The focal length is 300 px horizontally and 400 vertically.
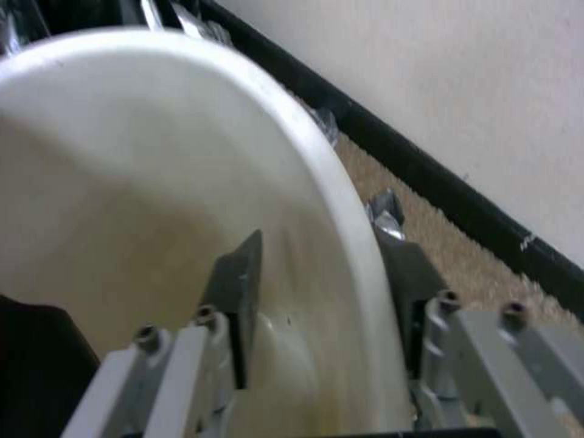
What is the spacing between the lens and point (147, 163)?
0.585 ft

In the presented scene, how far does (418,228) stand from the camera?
0.372 m

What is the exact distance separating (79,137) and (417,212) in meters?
0.353

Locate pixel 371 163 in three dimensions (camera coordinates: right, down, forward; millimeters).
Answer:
(108, -58, 405)

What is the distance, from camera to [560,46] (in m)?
0.219

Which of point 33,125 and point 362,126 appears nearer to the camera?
point 33,125

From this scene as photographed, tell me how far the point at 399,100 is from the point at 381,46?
5.5 centimetres

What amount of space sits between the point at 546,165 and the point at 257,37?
1.274 ft

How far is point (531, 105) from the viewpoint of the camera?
0.841 ft

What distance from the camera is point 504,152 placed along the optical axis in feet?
0.987

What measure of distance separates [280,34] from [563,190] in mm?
364

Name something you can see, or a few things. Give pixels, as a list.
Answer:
- trash bag (85,14)

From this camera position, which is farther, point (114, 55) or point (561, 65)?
point (561, 65)

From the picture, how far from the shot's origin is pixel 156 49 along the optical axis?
5.53 inches

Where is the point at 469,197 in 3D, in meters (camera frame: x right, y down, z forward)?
(0.210, -0.021, 0.350)

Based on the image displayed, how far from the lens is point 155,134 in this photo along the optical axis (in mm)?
168

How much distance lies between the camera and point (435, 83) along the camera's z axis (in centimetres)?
30.8

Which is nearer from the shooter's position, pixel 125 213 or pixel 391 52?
pixel 125 213
